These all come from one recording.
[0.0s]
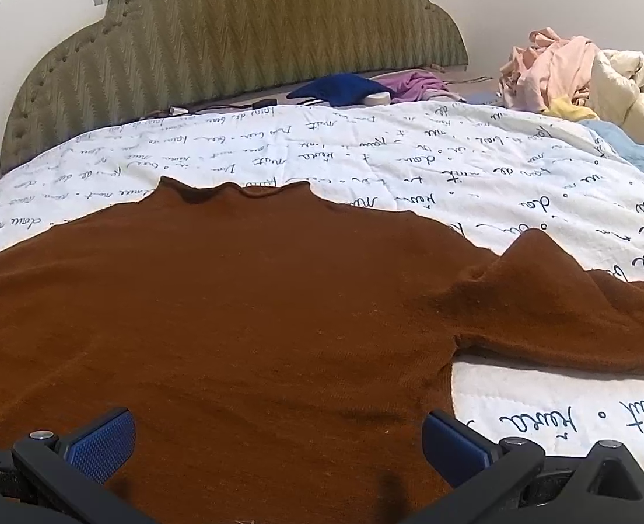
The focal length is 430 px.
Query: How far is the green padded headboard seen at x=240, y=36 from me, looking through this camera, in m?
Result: I'd say 1.264 m.
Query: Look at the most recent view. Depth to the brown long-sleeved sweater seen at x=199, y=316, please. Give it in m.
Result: 0.266 m.
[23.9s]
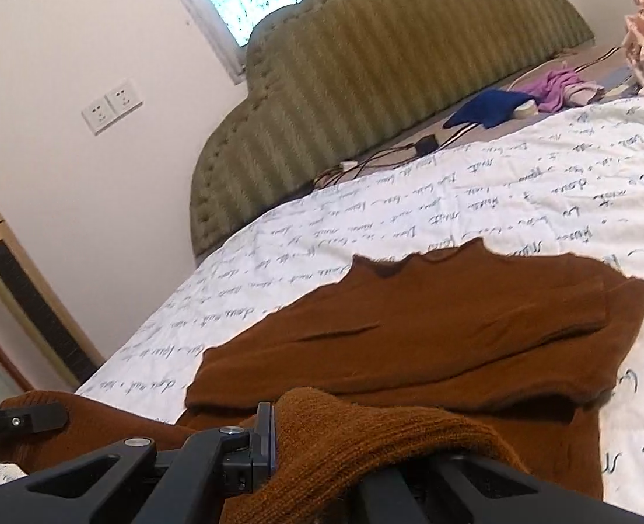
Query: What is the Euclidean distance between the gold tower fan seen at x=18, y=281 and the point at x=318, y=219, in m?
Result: The distance is about 0.795 m.
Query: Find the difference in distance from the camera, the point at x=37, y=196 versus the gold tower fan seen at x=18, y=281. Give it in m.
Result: The point at x=37, y=196 is farther by 0.182 m.
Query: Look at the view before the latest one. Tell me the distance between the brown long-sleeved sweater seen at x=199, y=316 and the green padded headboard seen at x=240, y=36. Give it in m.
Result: Best guess: 1.276 m.
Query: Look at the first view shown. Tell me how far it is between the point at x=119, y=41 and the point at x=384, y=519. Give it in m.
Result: They're about 1.284 m apart.
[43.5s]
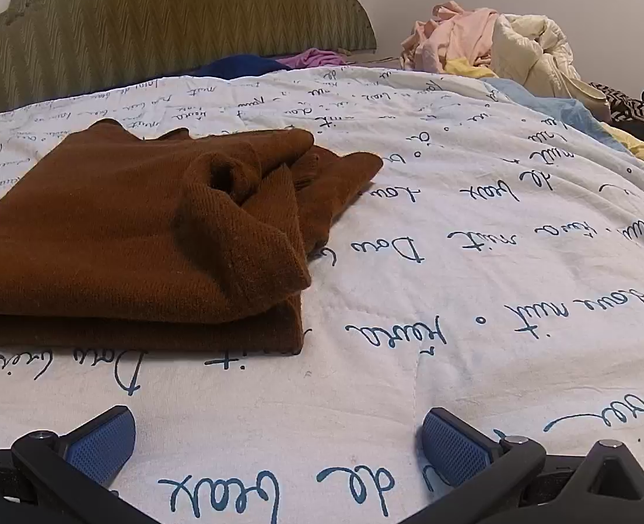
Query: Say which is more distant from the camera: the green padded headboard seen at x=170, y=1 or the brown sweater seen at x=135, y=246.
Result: The green padded headboard is deeper.
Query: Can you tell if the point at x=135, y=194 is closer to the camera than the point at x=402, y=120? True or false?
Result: True
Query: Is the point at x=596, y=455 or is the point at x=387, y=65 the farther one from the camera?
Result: The point at x=387, y=65 is the more distant one.
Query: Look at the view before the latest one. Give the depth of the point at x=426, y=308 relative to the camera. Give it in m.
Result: Maybe 0.415 m.
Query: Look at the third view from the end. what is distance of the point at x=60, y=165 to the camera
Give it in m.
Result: It's roughly 0.590 m from the lens.
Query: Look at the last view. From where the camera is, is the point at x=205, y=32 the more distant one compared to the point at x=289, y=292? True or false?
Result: True
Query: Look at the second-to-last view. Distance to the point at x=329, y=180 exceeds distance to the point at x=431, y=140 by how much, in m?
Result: About 0.209 m further away.
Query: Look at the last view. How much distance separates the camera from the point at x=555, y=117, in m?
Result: Somewhere near 0.532 m.
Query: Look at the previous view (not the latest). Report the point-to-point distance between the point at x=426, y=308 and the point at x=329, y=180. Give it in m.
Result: I get 0.967 m.
